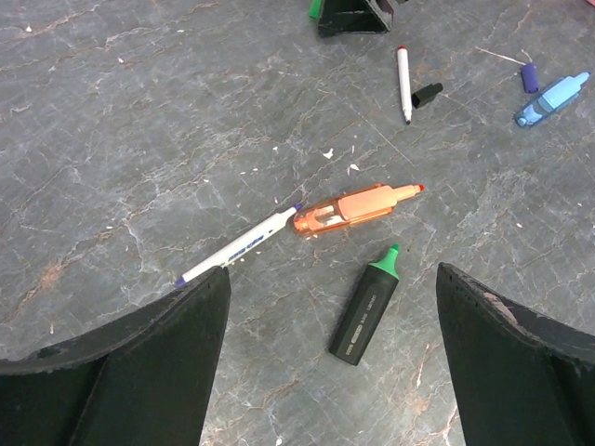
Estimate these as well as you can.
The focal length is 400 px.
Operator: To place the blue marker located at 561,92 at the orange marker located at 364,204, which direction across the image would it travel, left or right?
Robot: Left
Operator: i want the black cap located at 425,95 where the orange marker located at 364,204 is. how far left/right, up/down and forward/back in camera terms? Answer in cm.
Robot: Left: 6.0 cm, then down: 10.6 cm, then back: 4.8 cm
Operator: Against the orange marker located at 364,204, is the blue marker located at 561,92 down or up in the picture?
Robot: Up
